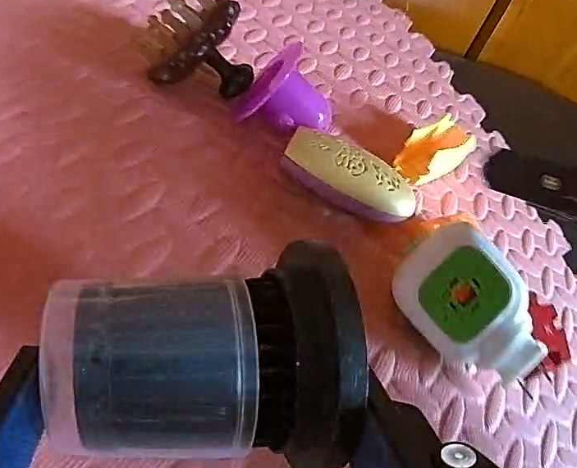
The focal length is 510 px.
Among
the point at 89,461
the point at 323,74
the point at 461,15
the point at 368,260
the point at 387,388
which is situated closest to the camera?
the point at 89,461

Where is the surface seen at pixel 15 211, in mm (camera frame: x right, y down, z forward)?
(-114, -9, 190)

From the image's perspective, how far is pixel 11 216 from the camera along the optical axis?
0.616ft

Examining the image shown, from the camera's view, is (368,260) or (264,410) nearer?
(264,410)

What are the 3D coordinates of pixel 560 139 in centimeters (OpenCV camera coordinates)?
(31.4, -10.1, 50.9)

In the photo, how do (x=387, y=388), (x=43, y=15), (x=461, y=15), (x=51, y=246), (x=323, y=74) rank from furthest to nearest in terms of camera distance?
(x=461, y=15) > (x=323, y=74) > (x=43, y=15) > (x=387, y=388) > (x=51, y=246)

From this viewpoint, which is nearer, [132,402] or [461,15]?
[132,402]

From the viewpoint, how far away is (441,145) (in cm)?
29.9

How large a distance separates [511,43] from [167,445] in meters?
0.697

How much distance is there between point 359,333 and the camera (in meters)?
0.097

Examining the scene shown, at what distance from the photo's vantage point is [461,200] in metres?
0.319

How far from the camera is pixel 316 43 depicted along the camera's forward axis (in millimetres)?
374

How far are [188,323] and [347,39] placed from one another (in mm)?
357

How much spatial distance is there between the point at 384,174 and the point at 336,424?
17.5cm

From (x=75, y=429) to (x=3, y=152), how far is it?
6.50 inches

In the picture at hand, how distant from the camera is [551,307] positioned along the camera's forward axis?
26.4cm

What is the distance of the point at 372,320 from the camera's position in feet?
0.754

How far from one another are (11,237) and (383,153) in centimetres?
22.4

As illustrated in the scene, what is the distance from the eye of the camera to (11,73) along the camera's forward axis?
0.778ft

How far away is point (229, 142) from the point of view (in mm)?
267

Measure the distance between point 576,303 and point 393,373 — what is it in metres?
0.178

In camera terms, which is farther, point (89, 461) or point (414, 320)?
point (414, 320)

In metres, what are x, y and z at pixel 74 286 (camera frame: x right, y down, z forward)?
(-0.046, 0.012, 0.102)
